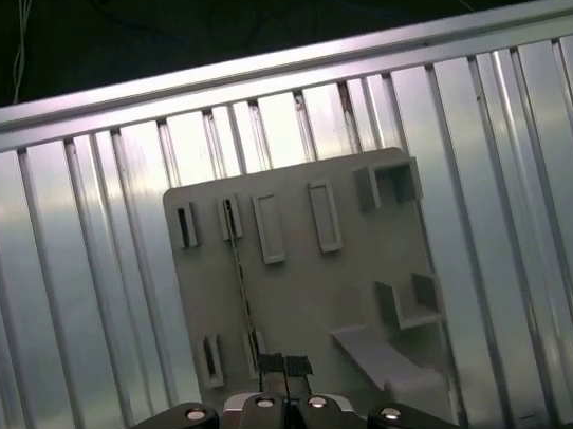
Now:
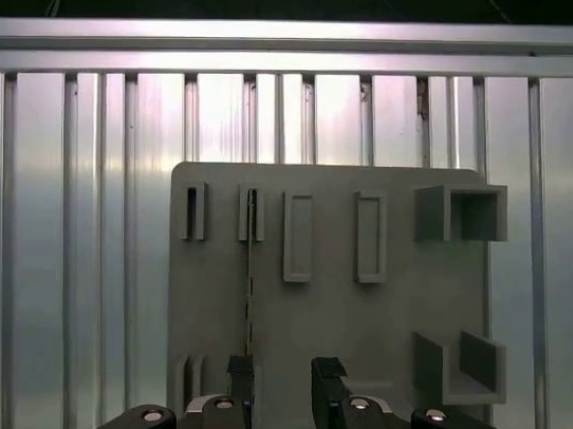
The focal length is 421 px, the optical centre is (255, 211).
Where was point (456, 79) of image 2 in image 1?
[368, 78]
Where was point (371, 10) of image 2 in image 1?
[313, 1]
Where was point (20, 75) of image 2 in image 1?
[29, 149]
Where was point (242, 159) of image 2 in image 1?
[214, 176]
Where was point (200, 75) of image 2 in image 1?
[168, 118]
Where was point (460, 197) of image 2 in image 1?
[385, 171]
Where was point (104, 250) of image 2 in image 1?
[123, 270]
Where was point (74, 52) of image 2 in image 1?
[66, 120]
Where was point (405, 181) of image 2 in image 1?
[343, 166]
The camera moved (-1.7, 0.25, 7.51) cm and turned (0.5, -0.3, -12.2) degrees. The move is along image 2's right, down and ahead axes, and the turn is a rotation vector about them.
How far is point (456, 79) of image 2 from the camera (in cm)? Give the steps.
Match in image 1: (368, 78)
Lens distortion: small
With the camera's turn undone = (368, 78) rotated by (-0.5, 0.3, 12.2) degrees = (395, 109)
Disparity in x = 395 - 456 = -61 px
Pixels from centre = 395 - 255 = 140 px
Depth = (focal length * move right - pixels from centre * move ahead) / disparity = (421 * (-1.7) - 140 * 7.51) / (-61) = (-715.7 - 1051.4) / (-61) = -1767.1 / (-61) = 29.0 cm
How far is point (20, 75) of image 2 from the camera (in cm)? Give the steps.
Match in image 1: (29, 149)
Lens distortion: small
With the camera's turn undone = (29, 149) rotated by (-0.5, 0.3, 12.2) degrees = (50, 107)
Disparity in y = 107 - 75 = 32 px
Pixels from centre = 107 - 211 = -104 px
Depth = (focal length * move down - pixels from centre * move ahead) / disparity = (421 * 0.25 - (-104) * 7.51) / 32 = (105.25 - (-781.04)) / 32 = 886.29 / 32 = 27.7 cm
